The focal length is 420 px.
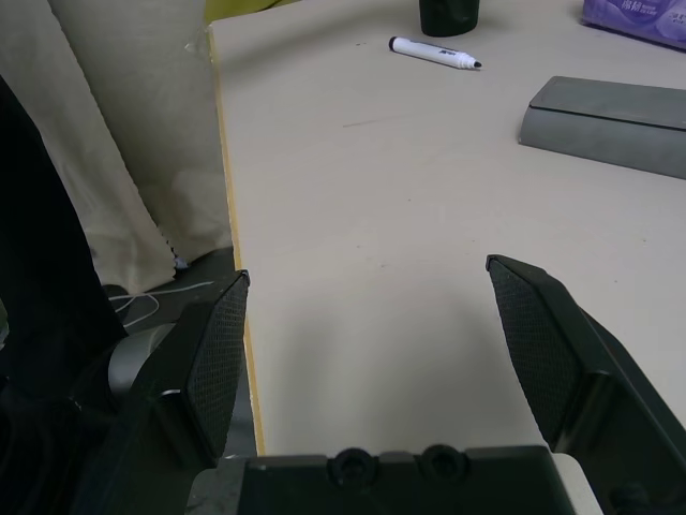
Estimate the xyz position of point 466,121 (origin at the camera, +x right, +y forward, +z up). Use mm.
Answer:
(102, 331, 107)

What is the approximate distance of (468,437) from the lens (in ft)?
0.520

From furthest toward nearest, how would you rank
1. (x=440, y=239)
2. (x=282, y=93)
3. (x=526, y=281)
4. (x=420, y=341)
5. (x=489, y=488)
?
(x=282, y=93), (x=440, y=239), (x=420, y=341), (x=526, y=281), (x=489, y=488)

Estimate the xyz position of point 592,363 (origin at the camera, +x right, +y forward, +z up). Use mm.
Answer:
(49, 79, -20)

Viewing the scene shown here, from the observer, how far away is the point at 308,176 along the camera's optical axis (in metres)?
0.315

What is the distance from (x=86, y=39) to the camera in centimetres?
89.8

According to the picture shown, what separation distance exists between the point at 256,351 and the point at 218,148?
103.7cm

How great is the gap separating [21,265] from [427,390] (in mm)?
618

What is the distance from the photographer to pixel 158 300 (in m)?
1.283

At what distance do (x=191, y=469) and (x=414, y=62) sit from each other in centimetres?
43.5

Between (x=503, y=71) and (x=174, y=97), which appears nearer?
(x=503, y=71)

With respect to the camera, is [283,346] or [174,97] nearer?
[283,346]

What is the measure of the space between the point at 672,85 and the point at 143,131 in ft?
3.534

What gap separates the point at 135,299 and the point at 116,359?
2.895 feet

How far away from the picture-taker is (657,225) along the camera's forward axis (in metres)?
0.220

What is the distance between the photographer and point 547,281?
0.104 metres

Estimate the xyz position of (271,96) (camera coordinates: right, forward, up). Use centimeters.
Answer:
(-6.7, 43.0, 16.5)

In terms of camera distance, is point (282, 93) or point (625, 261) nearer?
point (625, 261)

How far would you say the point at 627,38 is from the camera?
0.388 meters

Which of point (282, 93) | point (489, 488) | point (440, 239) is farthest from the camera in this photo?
point (282, 93)

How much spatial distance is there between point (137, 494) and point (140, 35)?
107.8 centimetres

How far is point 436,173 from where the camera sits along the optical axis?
11.35 inches

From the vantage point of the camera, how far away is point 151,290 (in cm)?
131.9
